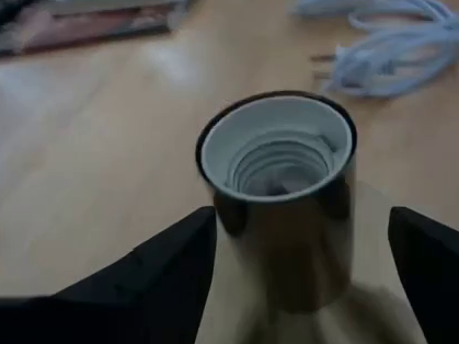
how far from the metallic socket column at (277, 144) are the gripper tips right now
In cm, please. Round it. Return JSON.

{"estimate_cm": 3}

